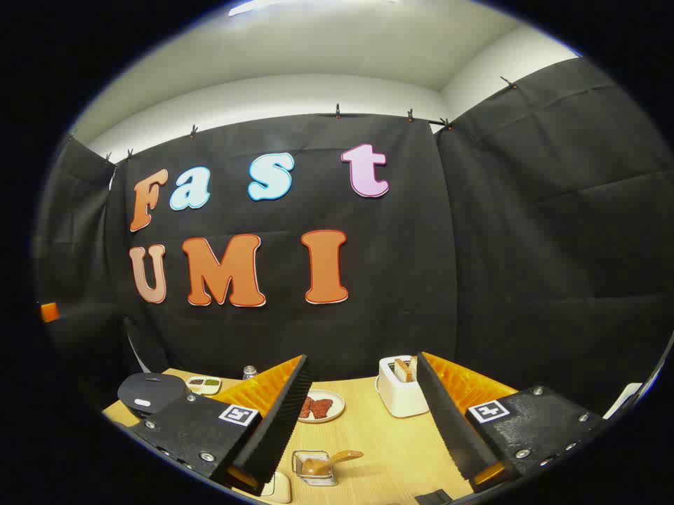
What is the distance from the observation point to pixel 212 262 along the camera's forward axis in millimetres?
813

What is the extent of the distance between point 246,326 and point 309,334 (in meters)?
0.262

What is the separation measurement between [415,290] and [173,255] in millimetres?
1057

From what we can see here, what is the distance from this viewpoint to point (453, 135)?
2.742 ft

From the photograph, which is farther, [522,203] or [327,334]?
[327,334]

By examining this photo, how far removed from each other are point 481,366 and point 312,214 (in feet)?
3.174

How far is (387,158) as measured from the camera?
900 mm

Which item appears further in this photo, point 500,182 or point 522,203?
point 500,182

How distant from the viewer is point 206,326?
2.623ft

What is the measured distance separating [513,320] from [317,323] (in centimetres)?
72.9

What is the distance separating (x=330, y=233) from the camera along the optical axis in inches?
33.78

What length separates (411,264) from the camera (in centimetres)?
86.8

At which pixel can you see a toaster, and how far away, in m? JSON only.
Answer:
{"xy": [399, 393], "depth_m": 0.458}

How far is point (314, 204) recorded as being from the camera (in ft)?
2.824

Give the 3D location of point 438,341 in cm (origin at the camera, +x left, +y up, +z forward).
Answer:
(-44.4, -45.1, 85.7)

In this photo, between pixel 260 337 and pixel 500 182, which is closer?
pixel 500 182

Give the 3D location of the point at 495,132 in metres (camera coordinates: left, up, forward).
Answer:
(-0.600, 0.551, 0.593)

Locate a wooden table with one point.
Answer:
[387, 449]

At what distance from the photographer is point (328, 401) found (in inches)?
23.41
